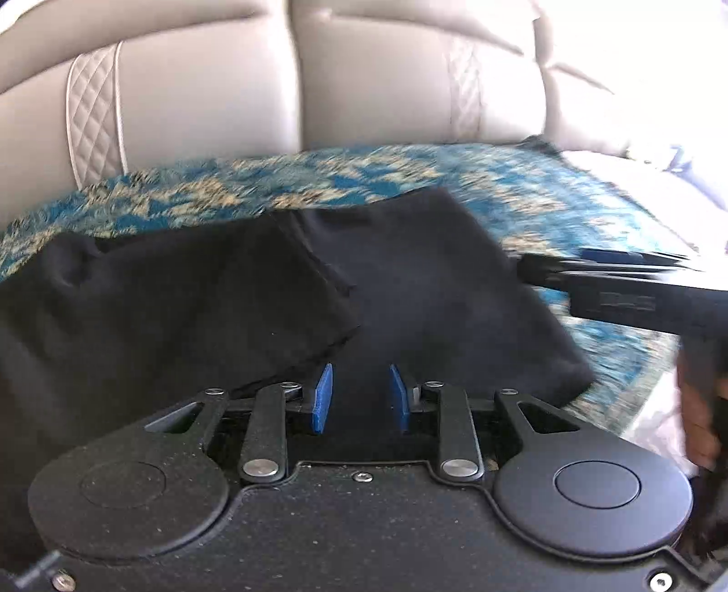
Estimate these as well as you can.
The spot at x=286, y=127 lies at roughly 48.0 centimetres from the camera.
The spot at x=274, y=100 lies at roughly 44.8 centimetres from the camera.
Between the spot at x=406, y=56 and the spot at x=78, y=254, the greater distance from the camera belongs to the spot at x=406, y=56.
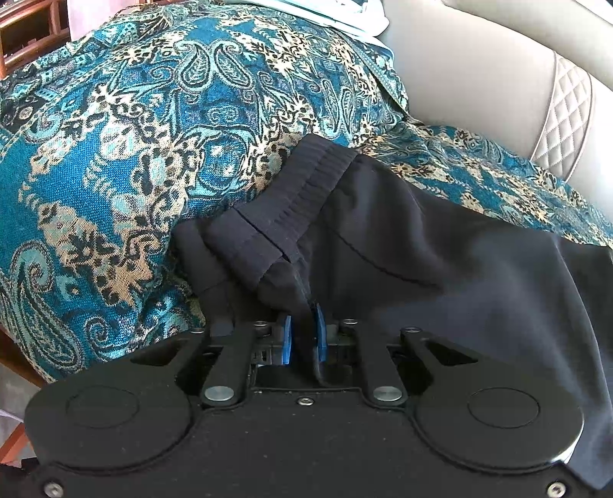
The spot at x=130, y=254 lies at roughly 13.4 centimetres from the camera.
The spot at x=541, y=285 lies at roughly 14.4 centimetres from the camera.
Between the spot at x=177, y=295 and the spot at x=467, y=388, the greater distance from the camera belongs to the spot at x=177, y=295.
